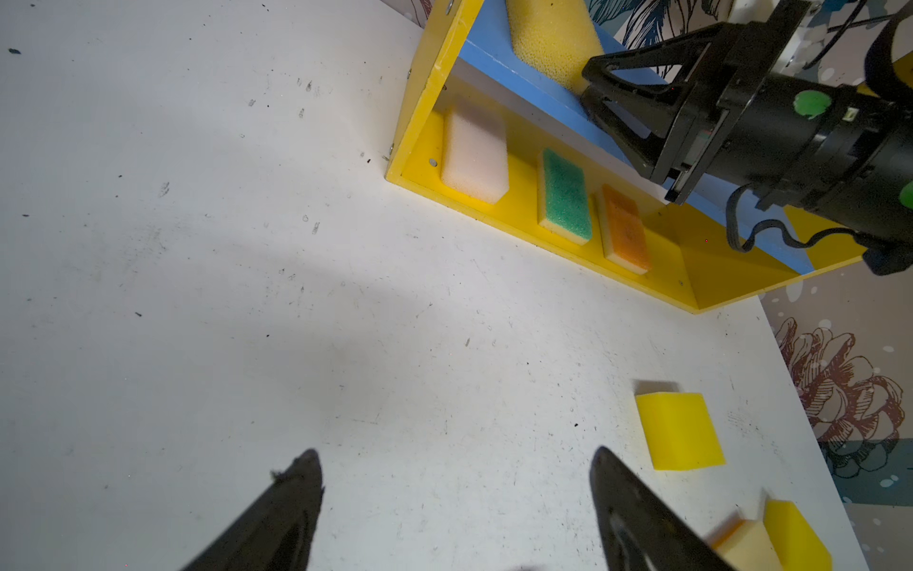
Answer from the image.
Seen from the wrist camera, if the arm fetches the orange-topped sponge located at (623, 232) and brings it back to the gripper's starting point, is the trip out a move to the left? no
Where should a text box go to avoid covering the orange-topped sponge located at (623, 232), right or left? left
